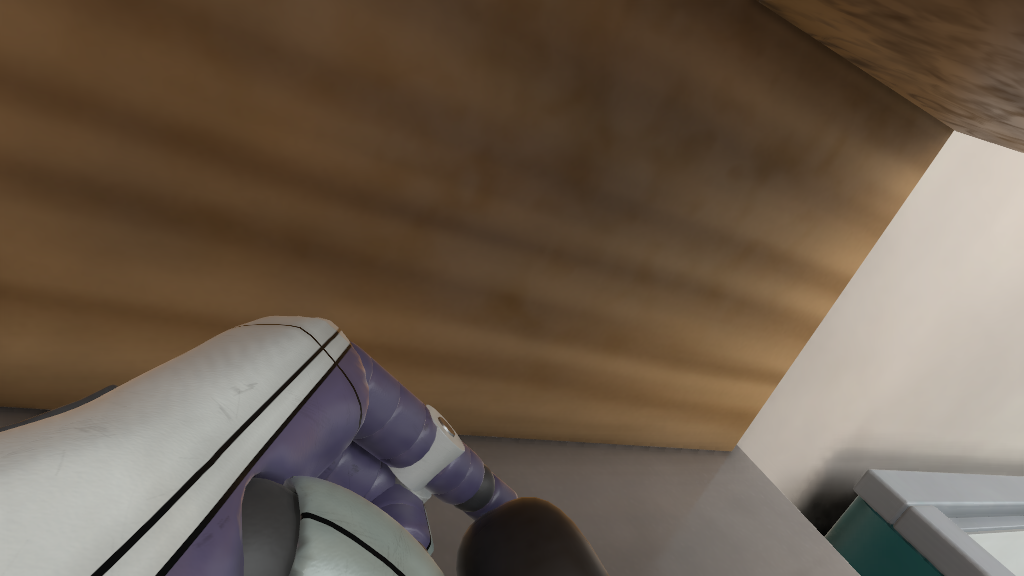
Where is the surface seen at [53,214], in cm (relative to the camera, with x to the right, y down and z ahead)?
(-18.1, -2.9, 24.4)

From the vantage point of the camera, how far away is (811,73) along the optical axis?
1.156ft

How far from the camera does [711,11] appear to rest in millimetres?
308

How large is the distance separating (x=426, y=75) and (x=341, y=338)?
0.589 feet

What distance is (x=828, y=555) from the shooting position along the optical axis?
44.9 centimetres

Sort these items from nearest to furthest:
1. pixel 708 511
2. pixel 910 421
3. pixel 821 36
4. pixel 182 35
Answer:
pixel 182 35, pixel 821 36, pixel 708 511, pixel 910 421

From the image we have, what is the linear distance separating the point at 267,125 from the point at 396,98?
0.055 m

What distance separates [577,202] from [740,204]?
117mm

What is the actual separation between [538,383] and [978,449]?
0.758m

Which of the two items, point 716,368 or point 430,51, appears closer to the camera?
point 430,51

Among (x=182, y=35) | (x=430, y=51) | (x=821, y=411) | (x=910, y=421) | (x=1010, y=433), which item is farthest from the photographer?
(x=1010, y=433)

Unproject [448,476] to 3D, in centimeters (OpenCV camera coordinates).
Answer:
(-1.6, 4.8, 15.8)

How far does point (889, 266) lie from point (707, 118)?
29.8cm

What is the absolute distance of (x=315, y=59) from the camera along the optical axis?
251 millimetres

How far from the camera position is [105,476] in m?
0.061

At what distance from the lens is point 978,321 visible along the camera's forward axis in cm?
64.2

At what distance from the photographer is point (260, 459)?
81 mm

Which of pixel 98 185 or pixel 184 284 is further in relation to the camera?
pixel 184 284

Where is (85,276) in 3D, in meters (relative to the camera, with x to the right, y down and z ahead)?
(-0.180, -0.005, 0.260)

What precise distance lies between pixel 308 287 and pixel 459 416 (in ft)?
0.439

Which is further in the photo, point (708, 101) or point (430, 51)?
point (708, 101)

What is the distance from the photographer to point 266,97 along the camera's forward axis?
9.90 inches

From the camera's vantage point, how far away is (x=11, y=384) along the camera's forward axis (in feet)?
0.890
